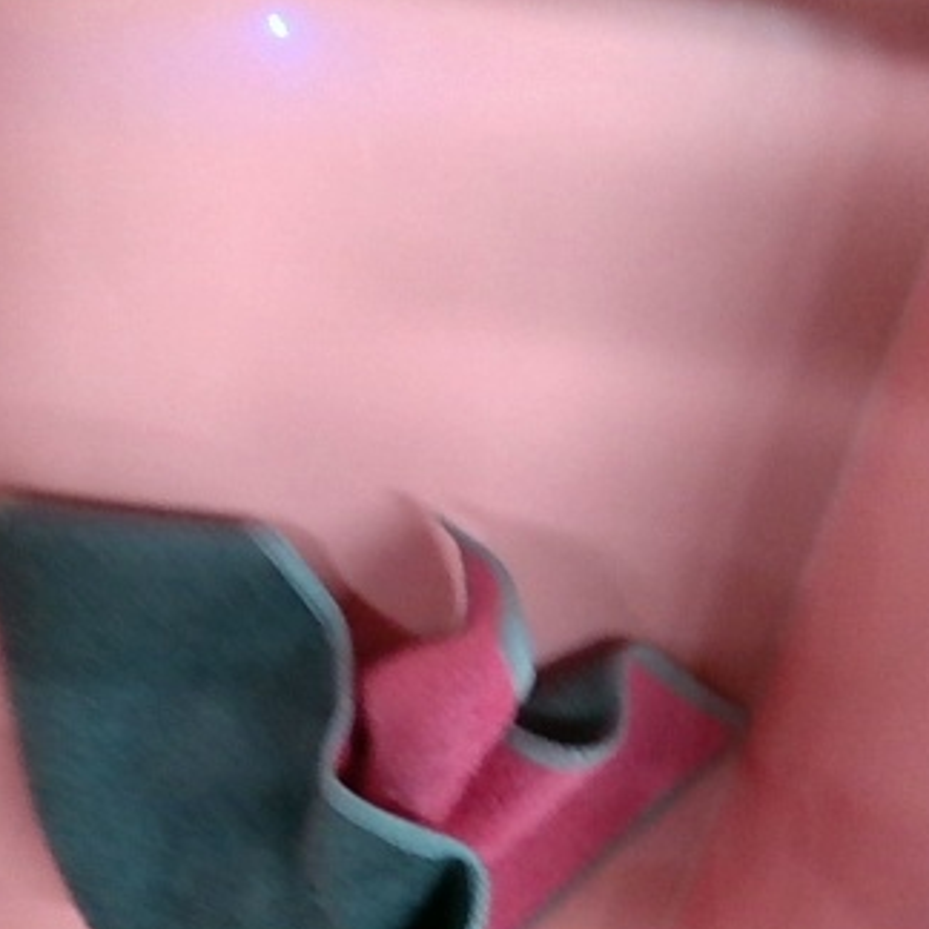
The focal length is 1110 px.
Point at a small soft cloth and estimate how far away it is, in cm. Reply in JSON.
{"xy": [305, 864], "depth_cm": 24.9}
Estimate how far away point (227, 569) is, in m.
0.25
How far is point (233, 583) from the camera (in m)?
0.25
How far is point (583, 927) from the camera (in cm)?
32.7
